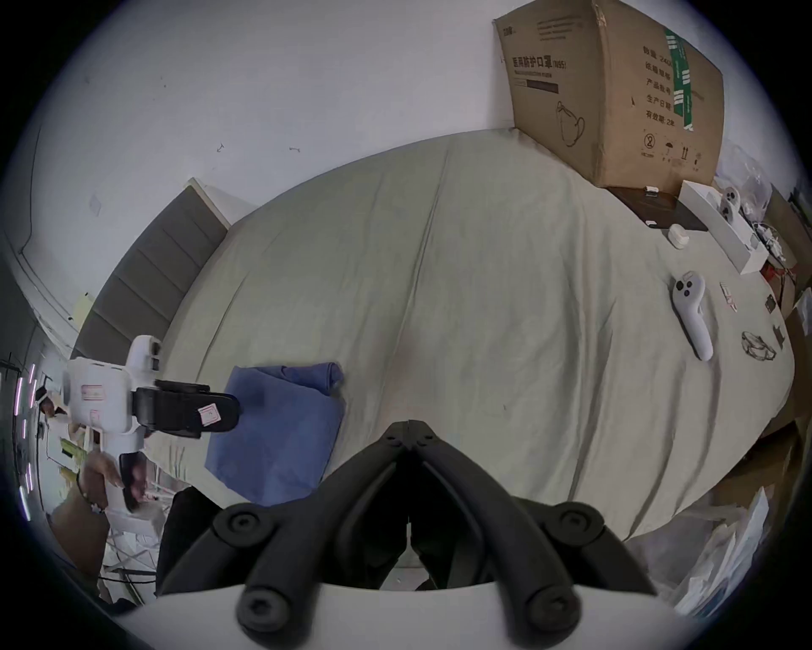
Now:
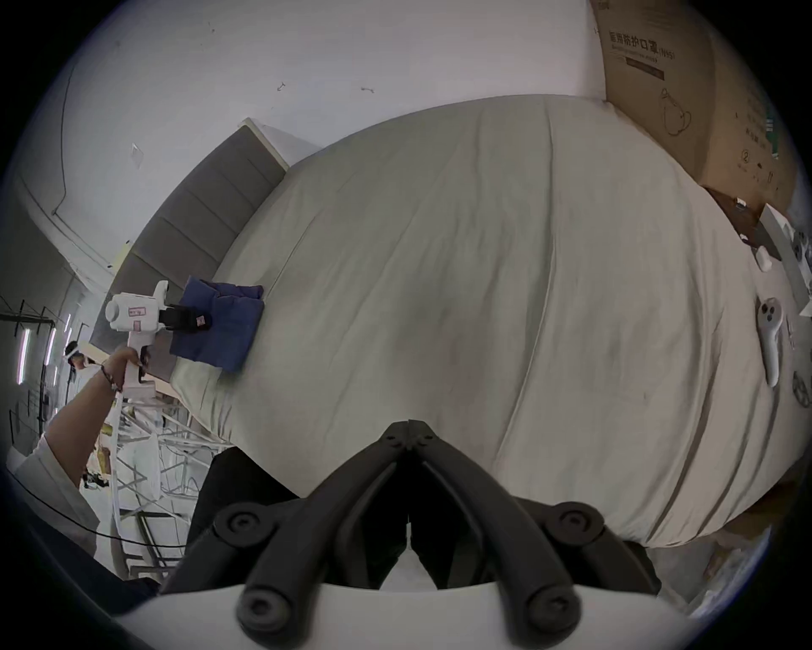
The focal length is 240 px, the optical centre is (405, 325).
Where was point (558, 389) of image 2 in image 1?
[410, 412]
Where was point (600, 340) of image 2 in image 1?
[452, 363]
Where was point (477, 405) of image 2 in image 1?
[346, 429]
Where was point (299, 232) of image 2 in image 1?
[231, 294]
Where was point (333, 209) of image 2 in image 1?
[257, 271]
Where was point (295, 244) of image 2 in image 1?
[228, 305]
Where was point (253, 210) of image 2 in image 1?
[199, 269]
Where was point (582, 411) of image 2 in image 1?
[435, 428]
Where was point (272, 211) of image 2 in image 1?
[214, 272]
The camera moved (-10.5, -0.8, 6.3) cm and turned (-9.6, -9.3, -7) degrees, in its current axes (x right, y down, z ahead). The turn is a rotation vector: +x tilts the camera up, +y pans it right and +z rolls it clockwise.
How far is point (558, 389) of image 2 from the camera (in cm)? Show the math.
In image 1: (410, 412)
Lens distortion: too large to triangulate
Estimated depth ≈ 19.0 cm
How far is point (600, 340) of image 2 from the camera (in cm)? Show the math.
In image 1: (452, 363)
Lens distortion: too large to triangulate
Estimated depth ≈ 18.9 cm
